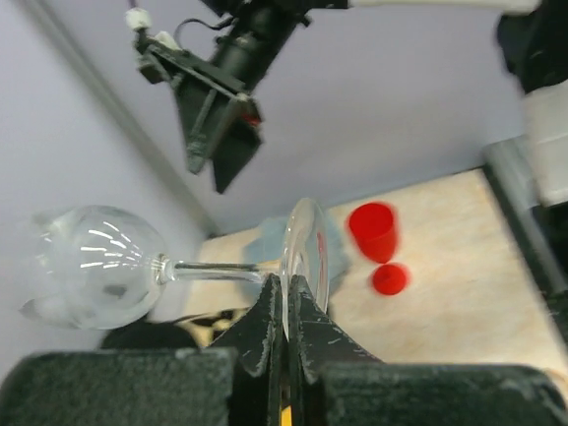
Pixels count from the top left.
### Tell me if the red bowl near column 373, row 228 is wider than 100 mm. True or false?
false

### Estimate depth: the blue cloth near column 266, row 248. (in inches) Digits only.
33.4

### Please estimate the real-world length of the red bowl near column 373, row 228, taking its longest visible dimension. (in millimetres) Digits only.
99

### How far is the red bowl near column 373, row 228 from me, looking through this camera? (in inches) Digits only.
25.4

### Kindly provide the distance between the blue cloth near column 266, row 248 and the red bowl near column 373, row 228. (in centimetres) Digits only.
28.0

